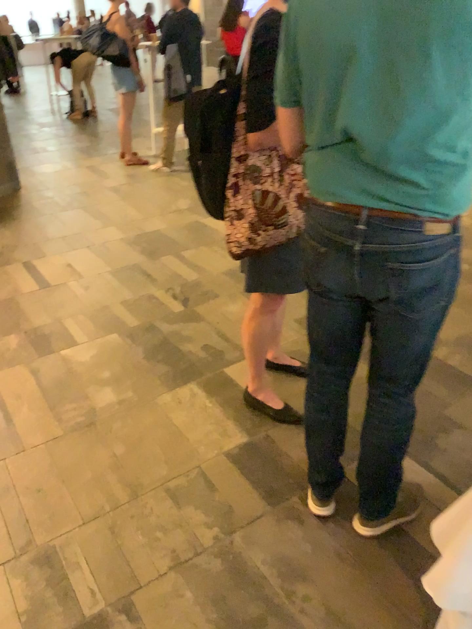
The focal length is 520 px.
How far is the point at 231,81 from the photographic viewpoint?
1497 mm

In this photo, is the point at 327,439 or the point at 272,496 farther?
the point at 272,496

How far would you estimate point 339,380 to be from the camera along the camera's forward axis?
57.2 inches

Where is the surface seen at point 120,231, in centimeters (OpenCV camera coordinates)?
(-84, -56, 383)

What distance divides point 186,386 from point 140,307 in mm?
746

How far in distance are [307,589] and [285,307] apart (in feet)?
3.50

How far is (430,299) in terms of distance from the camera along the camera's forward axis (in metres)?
1.19

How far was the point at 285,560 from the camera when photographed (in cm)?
154

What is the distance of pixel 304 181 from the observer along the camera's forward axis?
4.10ft

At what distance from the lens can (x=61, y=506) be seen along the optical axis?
1.73 m

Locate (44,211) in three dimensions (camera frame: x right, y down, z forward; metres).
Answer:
(-1.56, -0.79, 4.28)

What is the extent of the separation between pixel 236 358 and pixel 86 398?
2.24 feet

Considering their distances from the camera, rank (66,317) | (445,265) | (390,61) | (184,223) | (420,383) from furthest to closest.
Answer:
(184,223)
(66,317)
(420,383)
(445,265)
(390,61)

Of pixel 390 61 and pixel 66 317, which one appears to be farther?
pixel 66 317

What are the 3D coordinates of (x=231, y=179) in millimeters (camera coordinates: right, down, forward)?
(-12, -391, 1596)

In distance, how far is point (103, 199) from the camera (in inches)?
177

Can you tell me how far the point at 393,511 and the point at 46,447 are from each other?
1245mm

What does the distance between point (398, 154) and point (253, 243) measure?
64 centimetres

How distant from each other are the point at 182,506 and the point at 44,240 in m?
2.58

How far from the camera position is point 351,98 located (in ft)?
3.49

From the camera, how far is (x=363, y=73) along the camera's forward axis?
3.36 ft

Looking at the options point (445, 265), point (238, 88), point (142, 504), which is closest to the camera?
point (445, 265)

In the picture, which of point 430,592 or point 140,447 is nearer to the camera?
point 430,592
